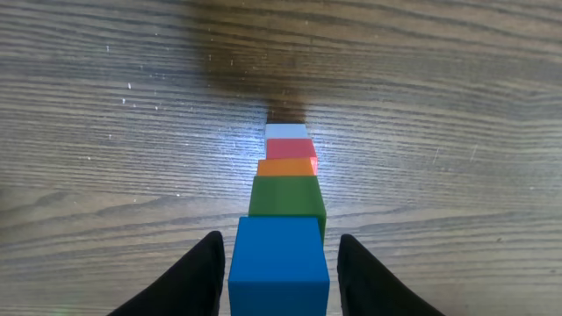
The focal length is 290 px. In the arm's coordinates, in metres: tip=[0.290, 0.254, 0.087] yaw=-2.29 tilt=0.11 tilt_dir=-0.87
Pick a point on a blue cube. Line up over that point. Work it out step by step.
Blue cube: pixel (279, 258)
Going straight down, the gripper lands at: (280, 249)
Error right in the picture ≈ -0.001 m
Error up in the picture ≈ 0.010 m, after correcting for the viewing angle (in raw pixels, the point is below the landing spot)
Picture right, in the arm's axes = (cos(yaw), sin(yaw)) = (cos(-2.29), sin(-2.29)) = (-0.659, -0.752)
Picture up, in the arm's axes = (-sin(yaw), cos(yaw)) = (0.752, -0.659)
Move = error right × picture right + error up × picture up = -0.001 × (-0.659, -0.752) + 0.010 × (0.752, -0.659) = (0.008, -0.006) m
New position = tip + move = (0.290, 0.254) + (0.008, -0.006) = (0.298, 0.248) m
Distance to move = √(0.008² + (-0.006)²) = 0.010 m
Already lined up (within 0.02 m)? 0.010 < 0.02, so yes
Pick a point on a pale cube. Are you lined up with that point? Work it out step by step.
Pale cube: pixel (287, 132)
Going straight down, the gripper lands at: (280, 249)
Error right in the picture ≈ 0.004 m
Error up in the picture ≈ 0.015 m
Picture right, in the arm's axes = (cos(yaw), sin(yaw)) = (cos(-2.29), sin(-2.29)) = (-0.659, -0.752)
Picture up, in the arm's axes = (-sin(yaw), cos(yaw)) = (0.752, -0.659)
Move = error right × picture right + error up × picture up = 0.004 × (-0.659, -0.752) + 0.015 × (0.752, -0.659) = (0.009, -0.013) m
New position = tip + move = (0.290, 0.254) + (0.009, -0.013) = (0.299, 0.241) m
Distance to move = √(0.009² + (-0.013)²) = 0.016 m
Lined up (within 0.02 m)? 0.016 < 0.02, so yes
